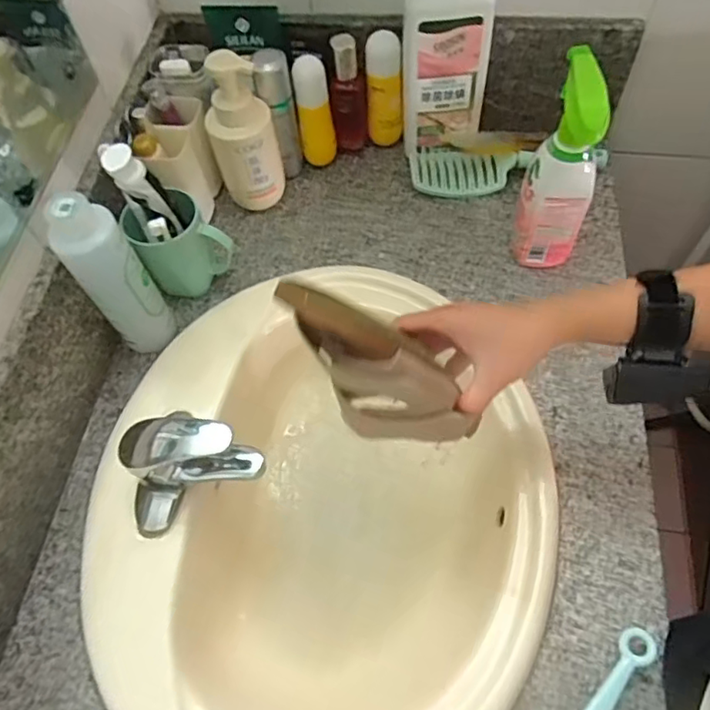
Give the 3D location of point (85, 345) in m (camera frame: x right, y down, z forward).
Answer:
(-0.286, -0.010, 0.620)

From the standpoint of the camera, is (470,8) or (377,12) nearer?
(470,8)

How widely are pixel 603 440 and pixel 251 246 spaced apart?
472 mm

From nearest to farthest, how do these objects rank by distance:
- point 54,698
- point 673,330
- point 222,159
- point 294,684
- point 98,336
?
point 673,330
point 54,698
point 294,684
point 98,336
point 222,159

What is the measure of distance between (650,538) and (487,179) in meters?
0.460

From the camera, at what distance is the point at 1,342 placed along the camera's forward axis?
1.689 ft

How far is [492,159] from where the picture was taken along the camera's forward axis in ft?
2.426

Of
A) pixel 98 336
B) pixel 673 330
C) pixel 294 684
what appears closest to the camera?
pixel 673 330

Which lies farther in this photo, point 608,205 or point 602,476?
point 608,205

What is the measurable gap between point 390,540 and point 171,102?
58.1cm

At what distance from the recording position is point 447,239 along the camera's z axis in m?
0.729

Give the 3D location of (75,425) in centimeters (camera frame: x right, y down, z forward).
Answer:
(-29.3, 7.4, 61.1)

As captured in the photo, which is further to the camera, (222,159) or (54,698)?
(222,159)

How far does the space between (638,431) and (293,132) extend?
21.12 inches

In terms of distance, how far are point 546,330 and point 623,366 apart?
6.7 centimetres

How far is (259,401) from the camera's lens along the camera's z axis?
75.8 centimetres

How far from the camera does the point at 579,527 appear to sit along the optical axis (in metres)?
0.555

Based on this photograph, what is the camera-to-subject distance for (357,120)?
0.751 meters

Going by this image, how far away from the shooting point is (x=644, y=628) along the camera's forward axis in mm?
509

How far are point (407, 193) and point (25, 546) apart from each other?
0.587 metres

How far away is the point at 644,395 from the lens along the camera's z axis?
446 mm

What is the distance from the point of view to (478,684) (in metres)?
0.496

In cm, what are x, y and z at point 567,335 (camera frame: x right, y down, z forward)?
(16.0, -1.5, 43.7)
